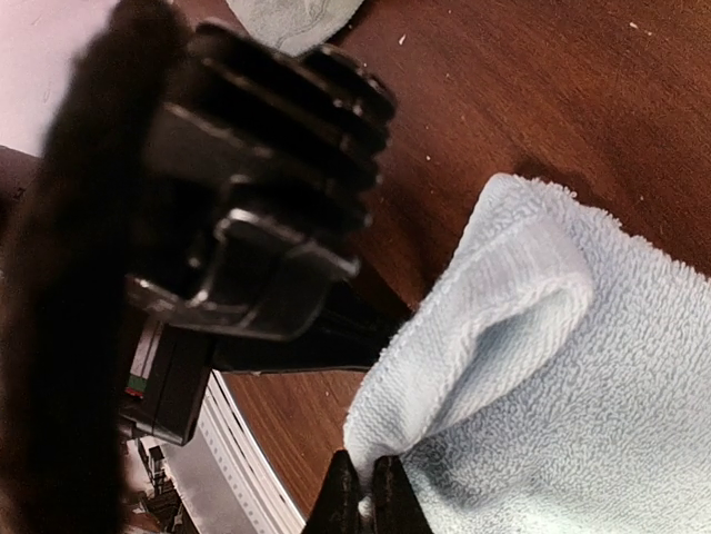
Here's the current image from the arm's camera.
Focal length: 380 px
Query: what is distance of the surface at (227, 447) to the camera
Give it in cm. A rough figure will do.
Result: Approx. 32cm
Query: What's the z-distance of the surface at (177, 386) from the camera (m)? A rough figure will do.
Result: Approx. 0.09m
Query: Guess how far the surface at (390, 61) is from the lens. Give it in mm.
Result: Approx. 139mm
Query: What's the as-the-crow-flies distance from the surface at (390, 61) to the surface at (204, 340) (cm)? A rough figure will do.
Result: Approx. 13cm
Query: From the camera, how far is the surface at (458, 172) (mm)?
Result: Approx. 127mm
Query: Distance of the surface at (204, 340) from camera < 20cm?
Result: Yes
